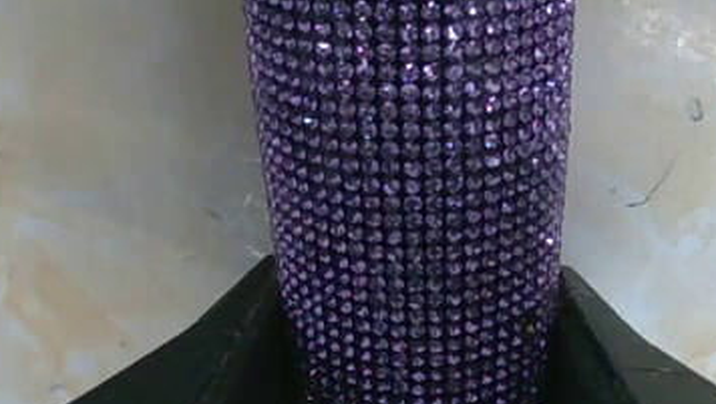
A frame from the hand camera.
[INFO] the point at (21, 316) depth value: 16.5 cm.
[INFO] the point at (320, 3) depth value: 9.0 cm.
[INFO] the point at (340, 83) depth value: 9.3 cm.
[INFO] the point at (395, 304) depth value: 10.3 cm.
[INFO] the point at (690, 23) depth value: 12.9 cm.
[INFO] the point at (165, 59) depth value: 14.0 cm.
